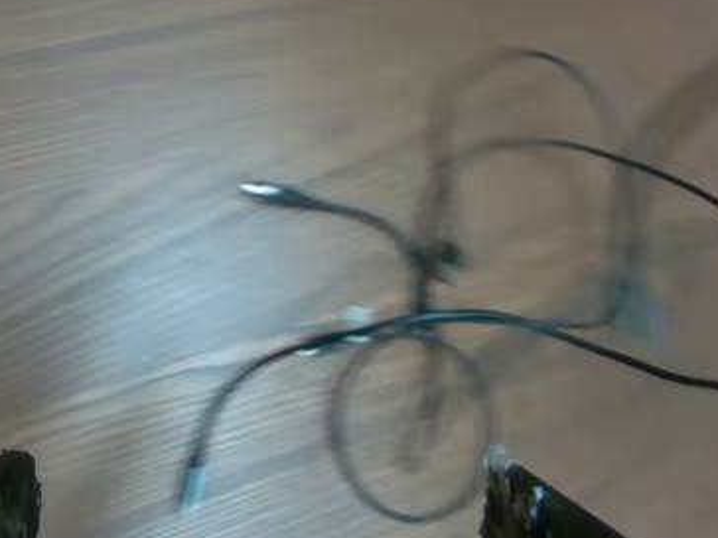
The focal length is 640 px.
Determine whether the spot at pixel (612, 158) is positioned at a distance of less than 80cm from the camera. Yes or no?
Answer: Yes.
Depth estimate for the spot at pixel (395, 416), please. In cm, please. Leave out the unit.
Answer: 42.4
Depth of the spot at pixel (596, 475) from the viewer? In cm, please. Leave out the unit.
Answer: 47.7
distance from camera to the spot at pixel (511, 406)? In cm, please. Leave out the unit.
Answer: 45.9
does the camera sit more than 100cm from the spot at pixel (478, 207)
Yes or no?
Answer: No.
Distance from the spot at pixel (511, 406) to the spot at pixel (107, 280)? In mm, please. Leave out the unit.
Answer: 283
